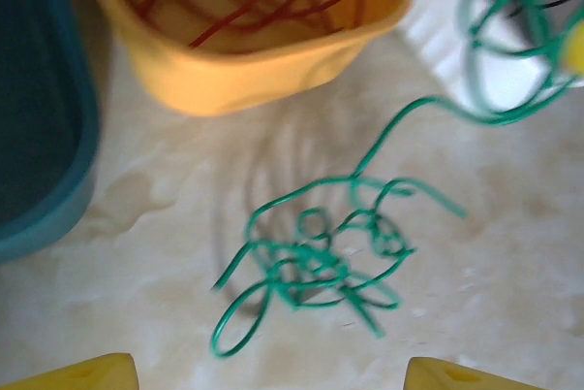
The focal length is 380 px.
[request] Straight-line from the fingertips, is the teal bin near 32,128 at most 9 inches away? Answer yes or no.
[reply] Yes.
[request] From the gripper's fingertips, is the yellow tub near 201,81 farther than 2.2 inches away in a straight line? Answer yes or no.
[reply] Yes.
